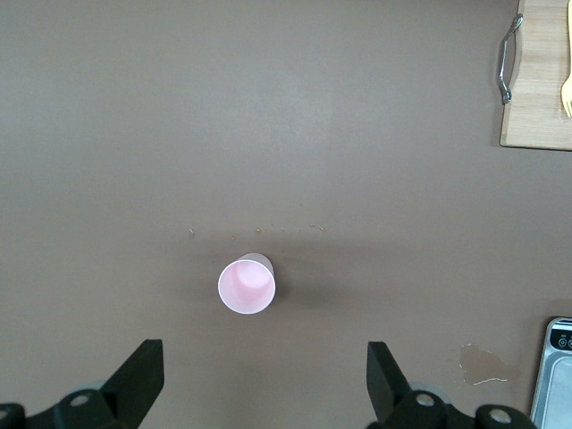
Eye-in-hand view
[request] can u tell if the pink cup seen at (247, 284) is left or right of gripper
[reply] left
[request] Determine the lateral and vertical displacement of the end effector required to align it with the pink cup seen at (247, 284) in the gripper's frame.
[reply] 5.5 cm to the left, 7.4 cm down
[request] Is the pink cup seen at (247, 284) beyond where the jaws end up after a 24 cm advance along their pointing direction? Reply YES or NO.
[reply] YES
